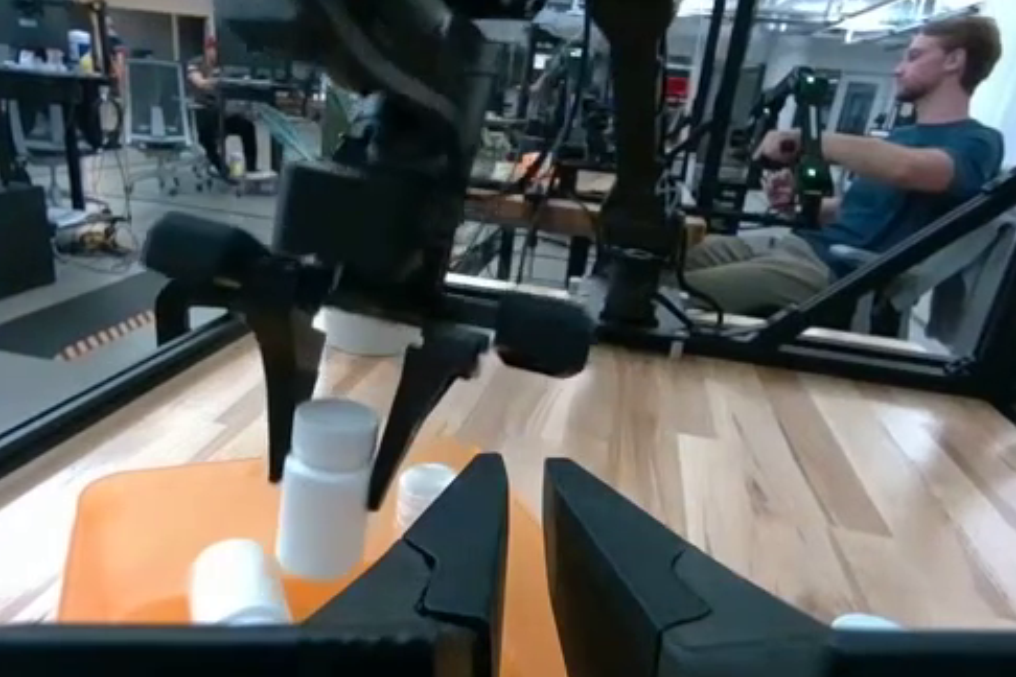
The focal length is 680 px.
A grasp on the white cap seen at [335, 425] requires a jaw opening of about 3.2 cm.
